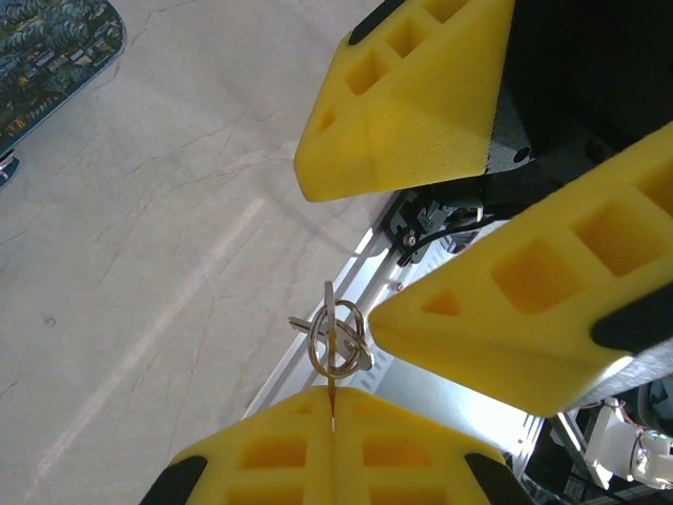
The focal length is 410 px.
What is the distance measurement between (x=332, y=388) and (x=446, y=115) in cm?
7.0

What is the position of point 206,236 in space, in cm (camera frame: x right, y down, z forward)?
(-9.1, -1.3, 30.5)

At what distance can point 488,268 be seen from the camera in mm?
65

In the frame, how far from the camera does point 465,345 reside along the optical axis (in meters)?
0.06

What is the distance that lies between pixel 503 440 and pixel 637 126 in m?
0.68

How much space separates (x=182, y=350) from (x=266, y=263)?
9.3cm

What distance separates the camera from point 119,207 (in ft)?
0.87

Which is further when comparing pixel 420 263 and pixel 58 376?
pixel 420 263

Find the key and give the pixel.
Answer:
(334, 339)

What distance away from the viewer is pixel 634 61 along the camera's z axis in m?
0.09

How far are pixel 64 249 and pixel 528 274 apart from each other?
0.868ft

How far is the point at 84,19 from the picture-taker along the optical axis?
7.07 inches

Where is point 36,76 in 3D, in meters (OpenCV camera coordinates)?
(-0.123, -0.074, 0.171)

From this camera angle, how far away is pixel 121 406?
0.28m

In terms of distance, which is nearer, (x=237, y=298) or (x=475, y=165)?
(x=475, y=165)

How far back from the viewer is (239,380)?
1.100ft

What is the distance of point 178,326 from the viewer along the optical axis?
298 millimetres

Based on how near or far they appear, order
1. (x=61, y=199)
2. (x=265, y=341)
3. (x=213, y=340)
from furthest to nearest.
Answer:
1. (x=265, y=341)
2. (x=213, y=340)
3. (x=61, y=199)
